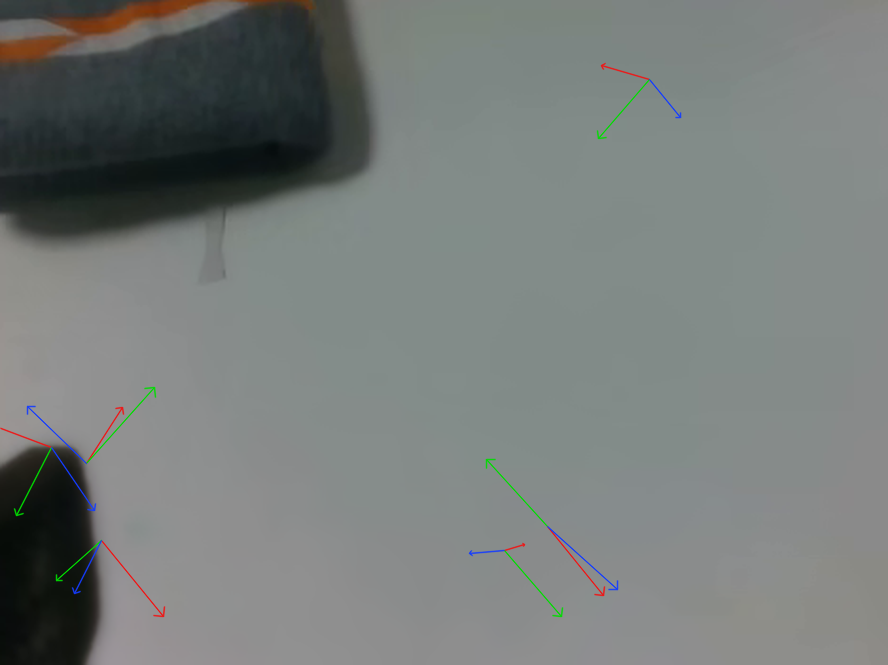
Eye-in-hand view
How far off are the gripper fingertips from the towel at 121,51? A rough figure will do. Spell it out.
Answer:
Forty-three centimetres
